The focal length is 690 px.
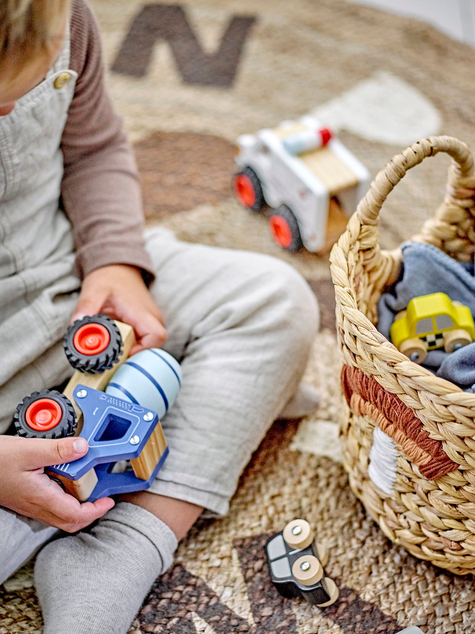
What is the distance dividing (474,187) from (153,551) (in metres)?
0.46

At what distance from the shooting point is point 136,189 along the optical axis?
769 mm

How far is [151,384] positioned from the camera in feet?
2.02

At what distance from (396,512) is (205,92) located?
0.76m

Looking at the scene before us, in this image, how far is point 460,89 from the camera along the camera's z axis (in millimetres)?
1108

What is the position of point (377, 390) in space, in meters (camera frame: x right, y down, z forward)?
(0.11, 0.06, 0.55)

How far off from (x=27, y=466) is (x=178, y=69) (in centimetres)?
81

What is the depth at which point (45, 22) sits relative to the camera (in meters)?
0.44

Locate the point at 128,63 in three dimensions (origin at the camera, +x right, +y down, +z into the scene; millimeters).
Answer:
(-181, -421, 1161)

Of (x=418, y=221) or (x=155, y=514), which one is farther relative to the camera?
(x=418, y=221)

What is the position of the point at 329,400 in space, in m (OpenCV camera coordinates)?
(0.11, 0.10, 0.81)

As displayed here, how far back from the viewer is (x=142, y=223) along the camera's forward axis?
76 centimetres

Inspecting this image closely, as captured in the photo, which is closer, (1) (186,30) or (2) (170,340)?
(2) (170,340)

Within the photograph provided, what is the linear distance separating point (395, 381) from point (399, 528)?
0.65 ft

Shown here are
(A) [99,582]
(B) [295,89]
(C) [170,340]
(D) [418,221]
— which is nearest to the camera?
(A) [99,582]

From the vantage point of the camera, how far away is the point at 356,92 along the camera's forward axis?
1116 mm

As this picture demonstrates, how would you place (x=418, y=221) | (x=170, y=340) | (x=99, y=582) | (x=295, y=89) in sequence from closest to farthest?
(x=99, y=582), (x=170, y=340), (x=418, y=221), (x=295, y=89)

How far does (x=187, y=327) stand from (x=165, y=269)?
79mm

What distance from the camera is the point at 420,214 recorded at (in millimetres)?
962

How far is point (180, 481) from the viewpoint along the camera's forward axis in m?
0.64

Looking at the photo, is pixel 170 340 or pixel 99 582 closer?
pixel 99 582

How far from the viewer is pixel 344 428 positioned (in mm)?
685

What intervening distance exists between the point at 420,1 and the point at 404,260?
85 centimetres
